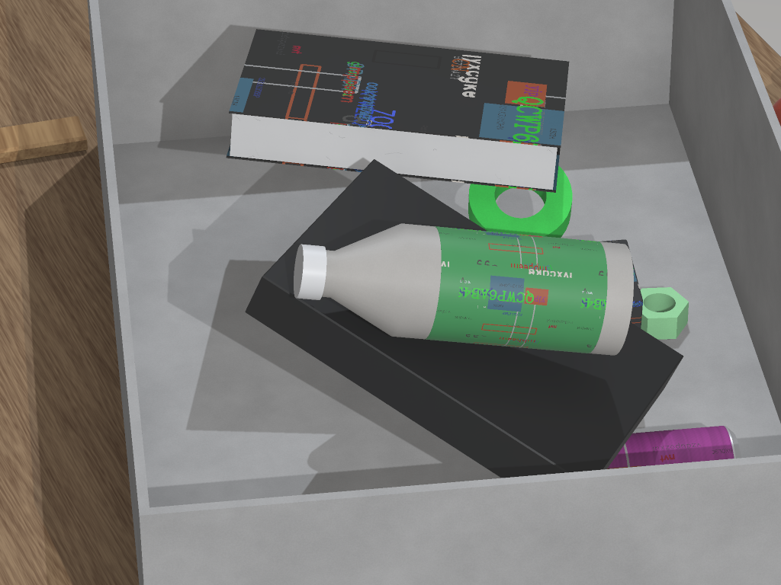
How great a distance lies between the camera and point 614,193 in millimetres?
2227

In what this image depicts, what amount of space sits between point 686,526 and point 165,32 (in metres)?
0.640

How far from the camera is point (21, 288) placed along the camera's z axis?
7.055ft

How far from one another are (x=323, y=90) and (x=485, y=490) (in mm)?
412

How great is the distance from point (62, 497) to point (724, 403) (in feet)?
1.332

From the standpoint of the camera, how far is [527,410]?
6.132 ft

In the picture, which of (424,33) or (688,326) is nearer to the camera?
(688,326)

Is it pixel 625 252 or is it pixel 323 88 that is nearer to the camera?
pixel 625 252

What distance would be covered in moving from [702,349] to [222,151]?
38.2 cm

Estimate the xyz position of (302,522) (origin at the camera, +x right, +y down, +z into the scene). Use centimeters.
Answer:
(-4.5, 11.8, 171.9)

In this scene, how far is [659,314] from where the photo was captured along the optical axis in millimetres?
2089

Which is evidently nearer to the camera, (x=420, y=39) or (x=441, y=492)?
(x=441, y=492)

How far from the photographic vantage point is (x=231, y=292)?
7.020 ft

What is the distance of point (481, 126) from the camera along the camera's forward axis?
2.022m

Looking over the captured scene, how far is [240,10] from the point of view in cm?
222.8

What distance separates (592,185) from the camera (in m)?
2.235

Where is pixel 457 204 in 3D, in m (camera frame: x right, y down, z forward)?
(0.045, -0.058, 2.218)

